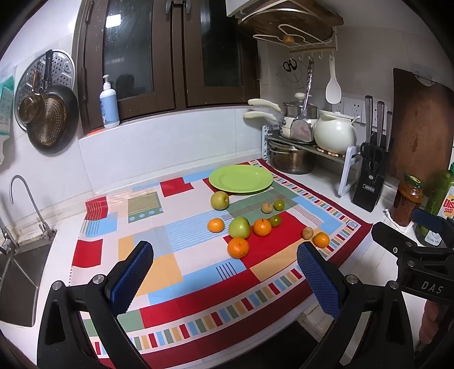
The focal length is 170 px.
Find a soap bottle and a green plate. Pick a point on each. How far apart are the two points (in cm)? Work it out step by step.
Soap bottle: at (107, 98), depth ≈ 39.8 cm
Green plate: at (232, 178), depth ≈ 62.2 cm
Difference across the image ≈ 46.9 cm
Depth difference = 62.2 - 39.8 = 22.4 cm
Total distance = √(difference across the image² + depth difference²) = √(46.9² + 22.4²) = 52.0 cm
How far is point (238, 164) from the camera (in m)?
0.720
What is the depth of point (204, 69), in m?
0.566
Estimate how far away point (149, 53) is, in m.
0.441
